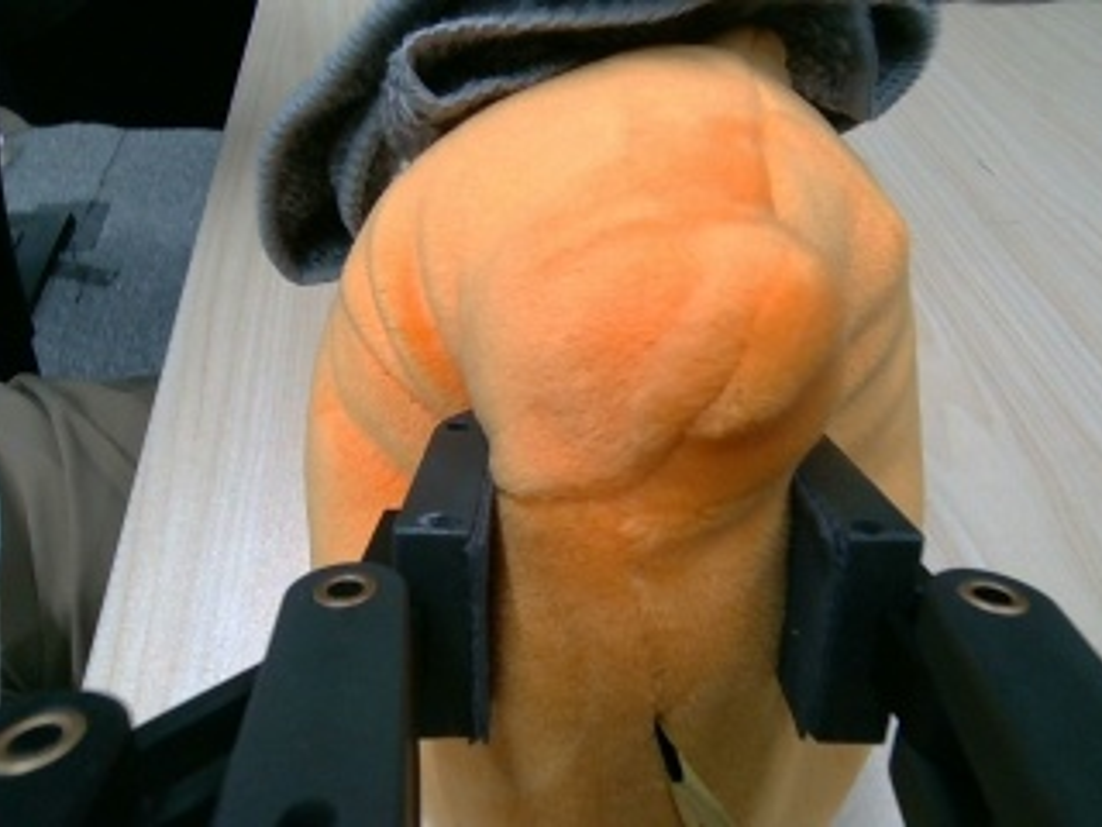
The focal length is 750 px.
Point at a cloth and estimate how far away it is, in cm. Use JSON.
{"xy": [439, 56], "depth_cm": 12.8}
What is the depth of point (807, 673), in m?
0.08
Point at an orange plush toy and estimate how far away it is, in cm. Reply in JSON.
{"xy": [580, 184], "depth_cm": 8.1}
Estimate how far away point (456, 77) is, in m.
0.13
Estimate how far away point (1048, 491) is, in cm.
22.4
